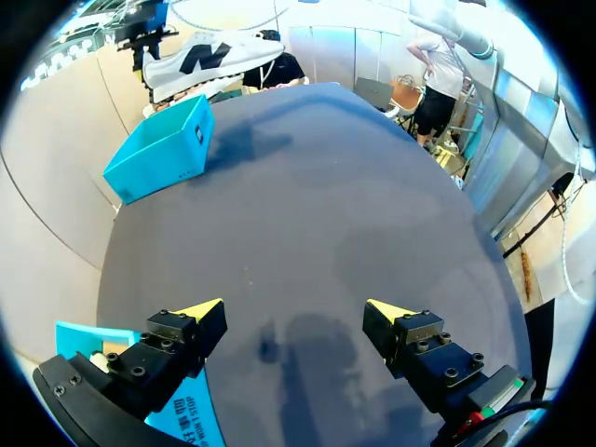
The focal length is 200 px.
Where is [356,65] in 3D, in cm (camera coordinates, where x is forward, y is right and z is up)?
(156.5, 67.0, 180.9)

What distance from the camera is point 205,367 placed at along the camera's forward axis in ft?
0.721

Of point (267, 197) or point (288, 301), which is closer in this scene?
point (288, 301)

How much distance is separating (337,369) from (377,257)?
0.614 ft

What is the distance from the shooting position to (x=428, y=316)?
2.65 inches

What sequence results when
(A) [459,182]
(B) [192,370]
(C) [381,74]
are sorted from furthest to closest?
(C) [381,74] > (A) [459,182] > (B) [192,370]

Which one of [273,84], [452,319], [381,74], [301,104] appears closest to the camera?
[452,319]

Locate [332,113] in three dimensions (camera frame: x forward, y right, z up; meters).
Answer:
(0.618, 0.133, 0.415)

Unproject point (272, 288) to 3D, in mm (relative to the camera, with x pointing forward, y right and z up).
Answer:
(291, -36, -92)

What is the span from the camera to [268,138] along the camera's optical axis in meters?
0.536

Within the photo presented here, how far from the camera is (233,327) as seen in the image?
0.258m

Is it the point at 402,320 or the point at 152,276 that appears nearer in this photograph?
the point at 402,320

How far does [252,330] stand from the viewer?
10.04 inches

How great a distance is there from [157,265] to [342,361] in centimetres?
37.5

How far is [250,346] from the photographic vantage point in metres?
0.241

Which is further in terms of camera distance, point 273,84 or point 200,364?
point 273,84

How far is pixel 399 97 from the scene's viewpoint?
1353 mm

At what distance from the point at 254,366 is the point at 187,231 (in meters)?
0.289

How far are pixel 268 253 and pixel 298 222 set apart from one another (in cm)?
8.0

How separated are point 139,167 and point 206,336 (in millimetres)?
511

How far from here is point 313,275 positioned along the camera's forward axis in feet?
0.979

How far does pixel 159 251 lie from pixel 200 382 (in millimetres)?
273

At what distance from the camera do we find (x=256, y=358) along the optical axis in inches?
9.09
